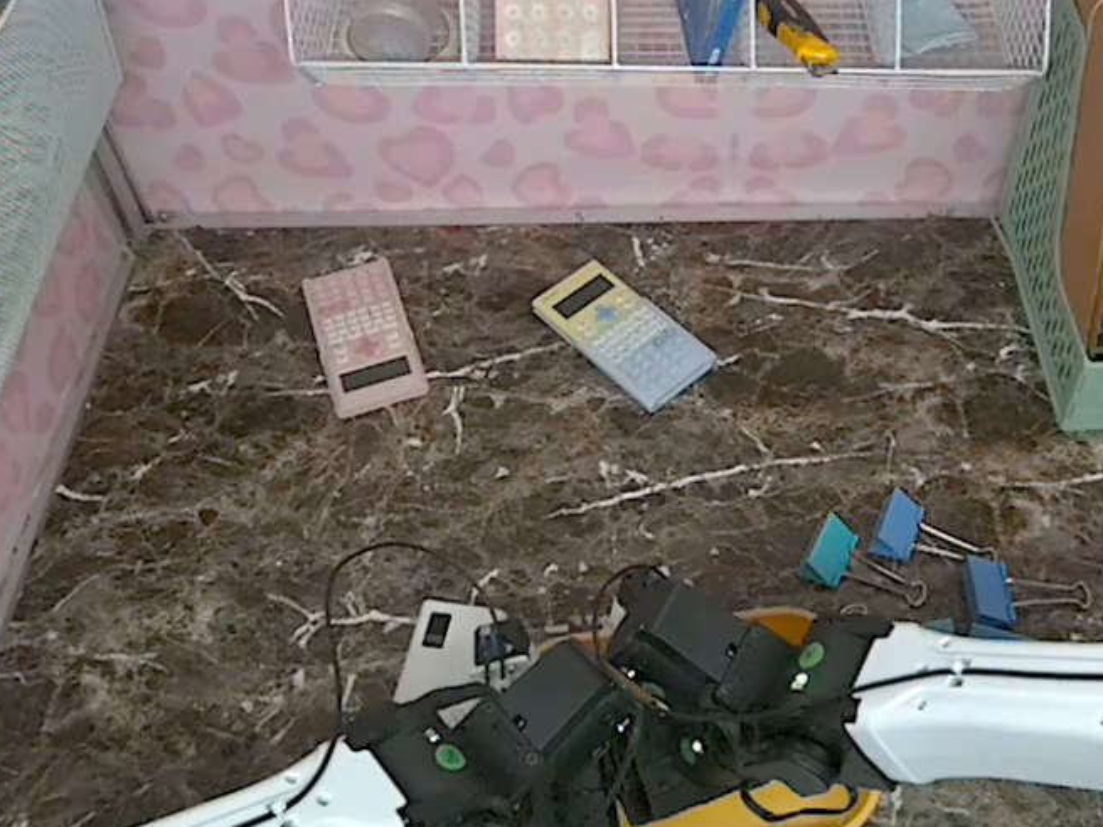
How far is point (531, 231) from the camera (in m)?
1.235
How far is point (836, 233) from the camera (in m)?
1.218
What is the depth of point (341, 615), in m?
0.971
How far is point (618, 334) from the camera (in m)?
1.125
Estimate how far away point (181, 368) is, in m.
1.131
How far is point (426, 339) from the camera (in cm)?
113.7
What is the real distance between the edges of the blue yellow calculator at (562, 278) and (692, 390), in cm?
16.9
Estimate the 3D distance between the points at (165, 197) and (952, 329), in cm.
78.0
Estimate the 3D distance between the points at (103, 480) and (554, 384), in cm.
38.2
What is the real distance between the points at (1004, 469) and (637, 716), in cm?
47.4
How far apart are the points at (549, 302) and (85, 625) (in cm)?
46.1
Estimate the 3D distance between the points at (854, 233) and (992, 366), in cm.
19.3
